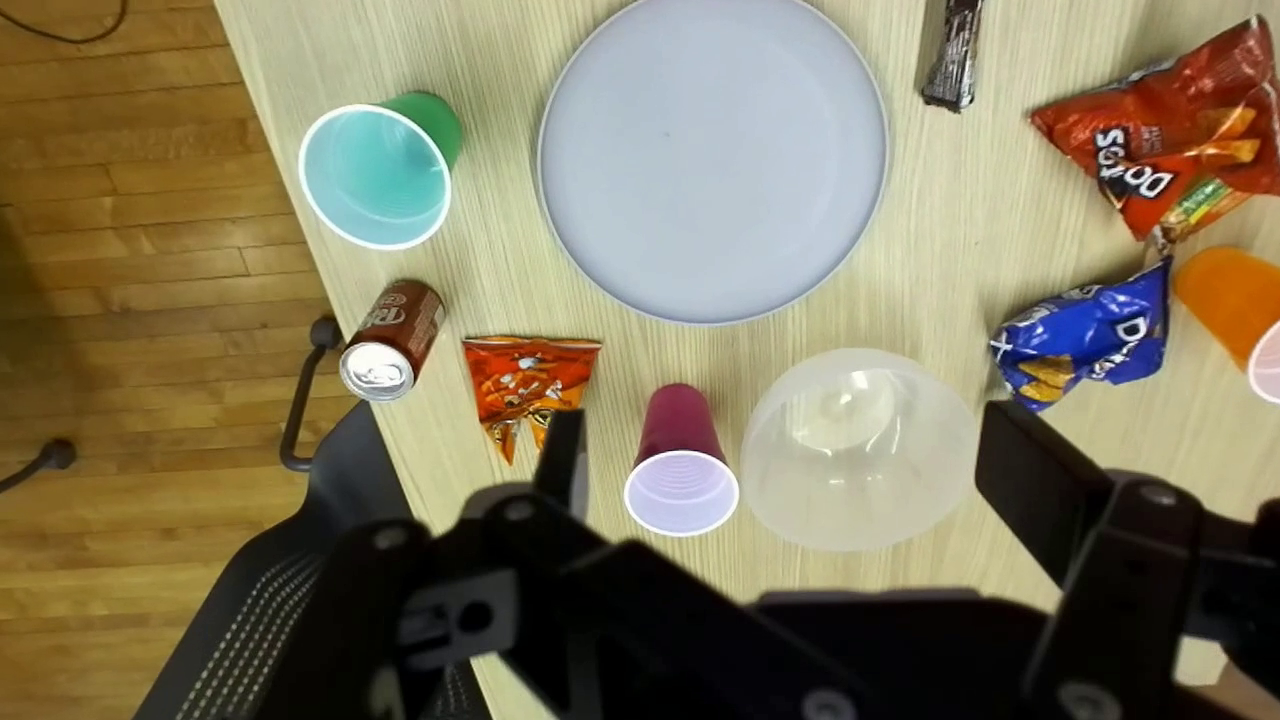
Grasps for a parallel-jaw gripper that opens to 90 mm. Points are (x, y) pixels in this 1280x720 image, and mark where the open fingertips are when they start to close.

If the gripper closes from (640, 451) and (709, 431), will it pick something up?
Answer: No

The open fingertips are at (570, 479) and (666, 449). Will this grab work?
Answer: No

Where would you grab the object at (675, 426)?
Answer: [[625, 437], [732, 443]]

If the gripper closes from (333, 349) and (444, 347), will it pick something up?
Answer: Yes

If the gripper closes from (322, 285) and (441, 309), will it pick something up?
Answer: No

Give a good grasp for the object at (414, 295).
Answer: [[342, 327], [434, 373]]

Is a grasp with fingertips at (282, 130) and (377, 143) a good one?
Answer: Yes

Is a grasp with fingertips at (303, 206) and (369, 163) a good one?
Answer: Yes

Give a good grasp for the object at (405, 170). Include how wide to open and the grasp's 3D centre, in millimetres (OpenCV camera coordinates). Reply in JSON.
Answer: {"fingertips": [[410, 156], [486, 152]], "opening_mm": 50, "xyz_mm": [-129, -128, 474]}

